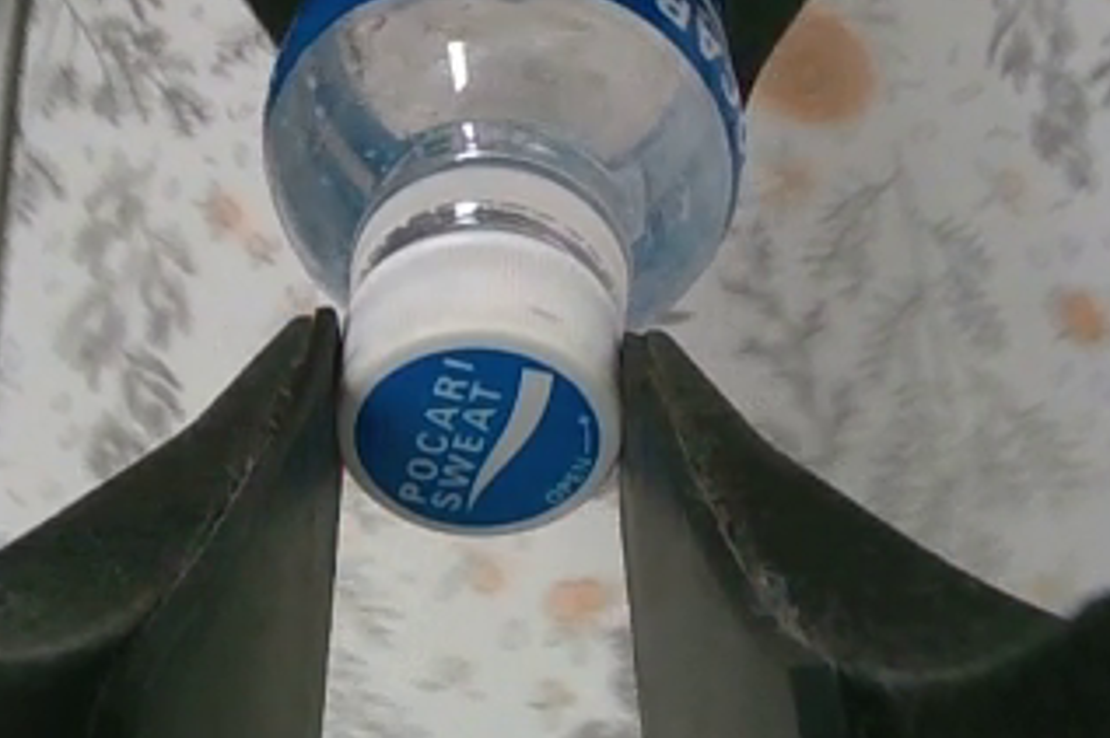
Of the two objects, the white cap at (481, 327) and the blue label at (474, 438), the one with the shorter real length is the blue label.
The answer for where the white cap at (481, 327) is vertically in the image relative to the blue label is up.
